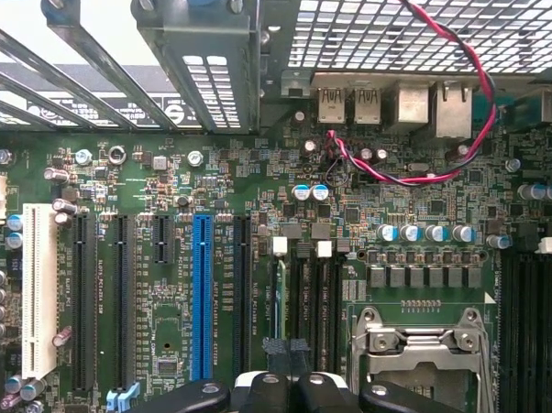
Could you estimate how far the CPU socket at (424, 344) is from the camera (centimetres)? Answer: About 19.1cm
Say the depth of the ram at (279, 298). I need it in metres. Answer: About 0.186m
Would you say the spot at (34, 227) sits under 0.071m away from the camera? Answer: No
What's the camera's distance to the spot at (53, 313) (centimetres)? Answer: About 18.3cm
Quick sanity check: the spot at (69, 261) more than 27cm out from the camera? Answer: No
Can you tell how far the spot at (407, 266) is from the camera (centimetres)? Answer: About 19.6cm
